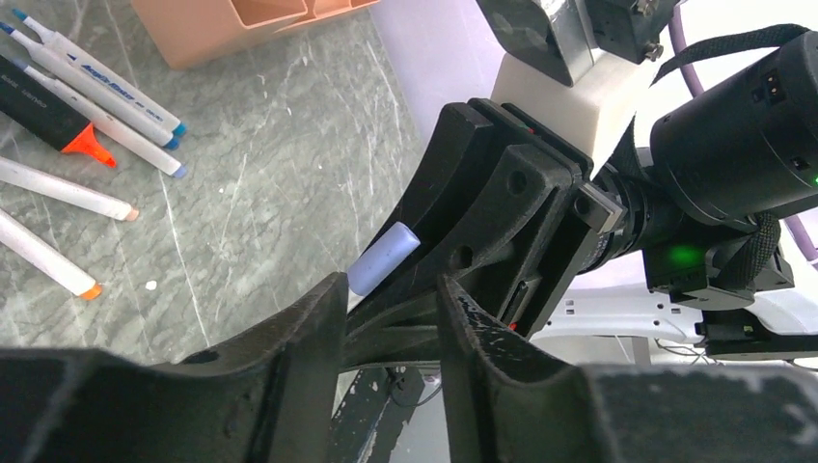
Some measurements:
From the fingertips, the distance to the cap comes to 16 mm.
